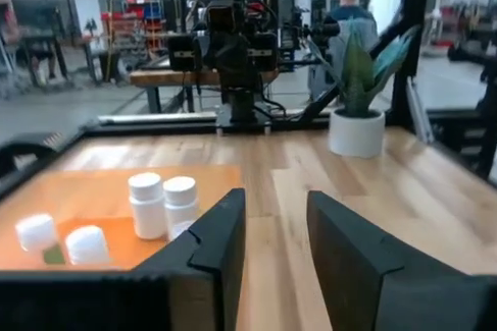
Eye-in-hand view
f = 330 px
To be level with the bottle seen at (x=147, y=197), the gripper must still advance 241 mm.
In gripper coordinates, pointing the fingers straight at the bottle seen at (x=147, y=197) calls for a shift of 129 mm left and 124 mm down.
